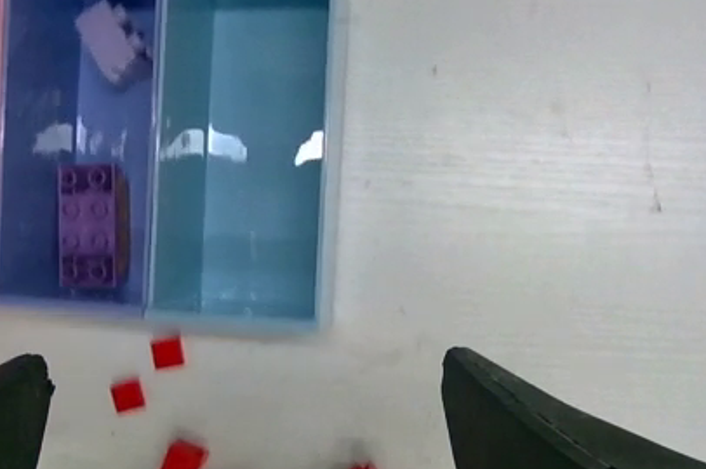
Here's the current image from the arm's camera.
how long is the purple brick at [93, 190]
63 millimeters.
